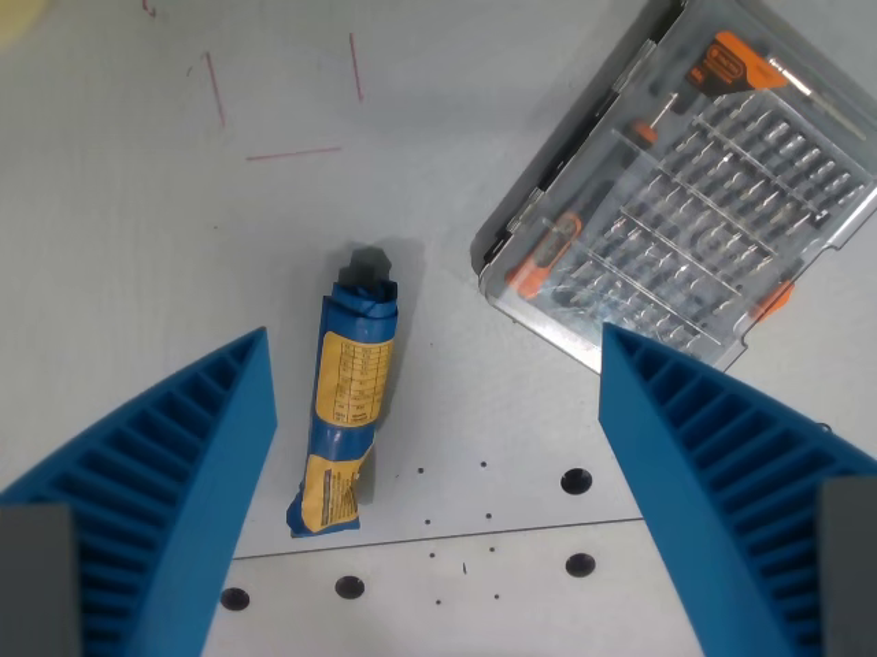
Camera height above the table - 393 mm
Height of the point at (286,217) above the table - 0 mm
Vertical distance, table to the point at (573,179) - 15 mm
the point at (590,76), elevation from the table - 0 mm
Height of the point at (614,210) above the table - 16 mm
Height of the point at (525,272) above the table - 17 mm
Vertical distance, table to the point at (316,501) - 32 mm
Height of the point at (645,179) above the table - 16 mm
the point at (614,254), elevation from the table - 17 mm
